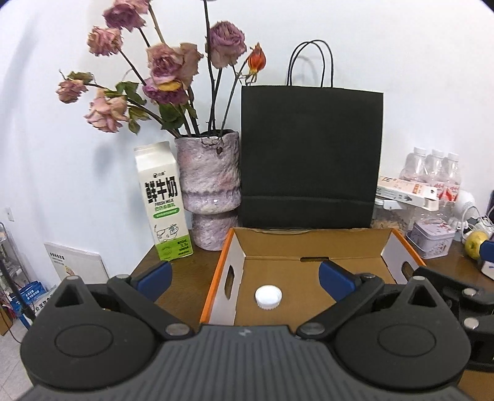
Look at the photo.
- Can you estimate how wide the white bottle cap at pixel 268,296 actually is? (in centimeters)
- Around 4.3cm across.
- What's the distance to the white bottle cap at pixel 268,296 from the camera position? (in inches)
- I'd estimate 13.2in.
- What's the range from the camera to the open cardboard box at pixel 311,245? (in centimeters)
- Estimated at 43.0cm.
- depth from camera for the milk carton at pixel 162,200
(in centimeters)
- Roughly 40.7cm.
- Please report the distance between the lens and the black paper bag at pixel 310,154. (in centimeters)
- 38.5cm or so.
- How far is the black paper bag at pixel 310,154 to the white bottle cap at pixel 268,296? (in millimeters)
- About 247mm.
